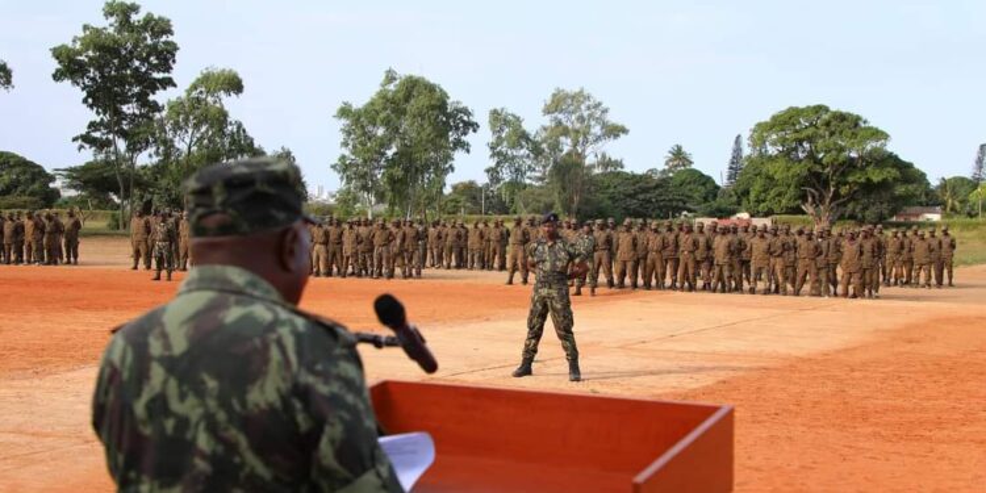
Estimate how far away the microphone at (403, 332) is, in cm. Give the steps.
Opposite edges: (377, 296), (437, 370)
Actual size across the line of sight ≈ 22.9 cm
Apparent size = √((437 − 377)² + (370 − 296)²) = 95 px
Focal length ≈ 1070 px
Distance from the camera = focal length × actual size ÷ apparent size = 1070 × 22.9 ÷ 95 = 257.9 cm
